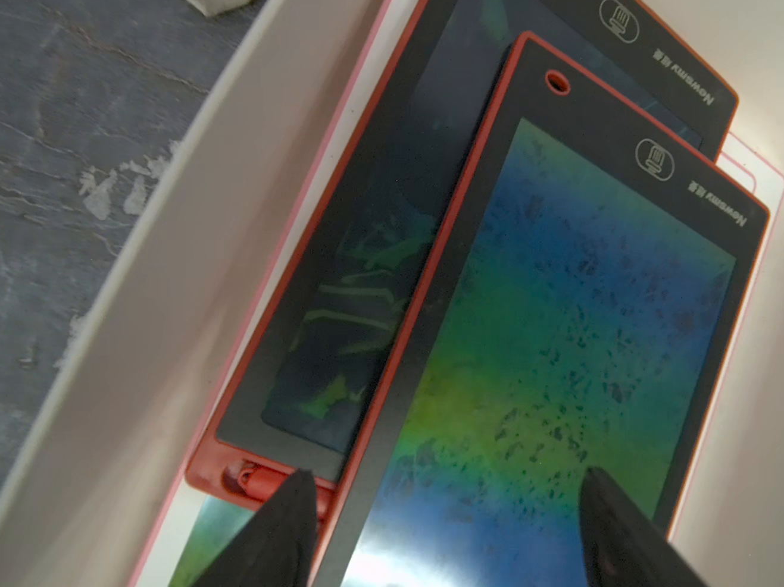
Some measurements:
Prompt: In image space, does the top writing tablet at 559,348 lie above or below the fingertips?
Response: above

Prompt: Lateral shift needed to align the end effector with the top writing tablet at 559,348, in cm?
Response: right: 4.7

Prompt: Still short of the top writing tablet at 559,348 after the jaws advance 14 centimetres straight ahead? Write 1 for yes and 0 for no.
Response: 0

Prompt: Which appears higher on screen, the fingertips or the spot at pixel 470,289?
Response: the spot at pixel 470,289

